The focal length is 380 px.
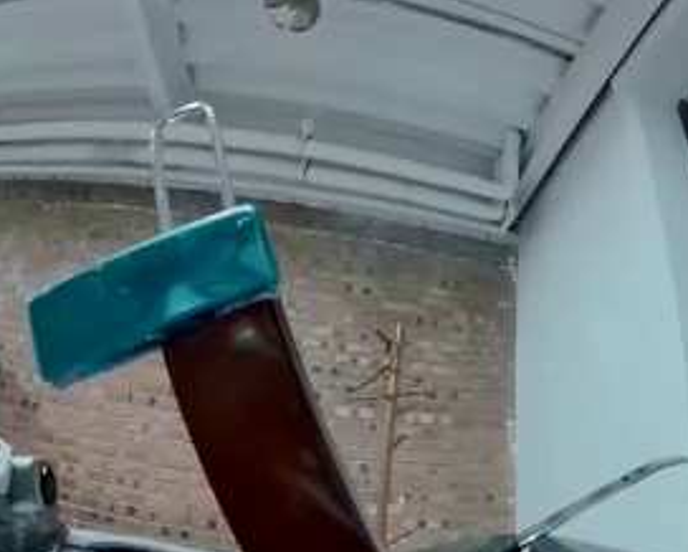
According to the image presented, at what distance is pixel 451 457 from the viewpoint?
1503 millimetres

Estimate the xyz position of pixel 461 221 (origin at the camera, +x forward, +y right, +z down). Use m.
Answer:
(1.917, 0.573, -0.290)

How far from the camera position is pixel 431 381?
5.495 feet

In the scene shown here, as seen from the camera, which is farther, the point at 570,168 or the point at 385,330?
the point at 385,330

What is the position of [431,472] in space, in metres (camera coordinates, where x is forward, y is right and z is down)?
(1.481, 0.319, 0.829)

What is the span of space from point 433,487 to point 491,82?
71.59 inches

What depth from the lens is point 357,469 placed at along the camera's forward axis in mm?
1515

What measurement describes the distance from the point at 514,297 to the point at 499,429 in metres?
0.71

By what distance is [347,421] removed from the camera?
5.299ft

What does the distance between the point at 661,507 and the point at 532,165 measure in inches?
62.46

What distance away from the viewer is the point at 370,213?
83.14 inches

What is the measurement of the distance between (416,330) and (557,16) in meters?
1.48

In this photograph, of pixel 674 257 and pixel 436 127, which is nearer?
pixel 674 257

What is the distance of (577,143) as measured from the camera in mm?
1433

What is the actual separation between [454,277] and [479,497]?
3.575ft

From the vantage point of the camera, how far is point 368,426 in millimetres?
1599

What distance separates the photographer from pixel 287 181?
1996 millimetres

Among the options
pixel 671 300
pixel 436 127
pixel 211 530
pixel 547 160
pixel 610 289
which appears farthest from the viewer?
pixel 436 127

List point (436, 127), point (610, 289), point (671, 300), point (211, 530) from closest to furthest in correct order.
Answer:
1. point (671, 300)
2. point (610, 289)
3. point (211, 530)
4. point (436, 127)

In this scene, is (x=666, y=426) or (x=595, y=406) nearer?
(x=666, y=426)

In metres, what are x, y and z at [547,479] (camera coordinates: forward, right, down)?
(1.112, 0.684, 0.740)

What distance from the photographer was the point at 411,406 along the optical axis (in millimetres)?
1625

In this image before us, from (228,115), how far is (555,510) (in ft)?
7.93
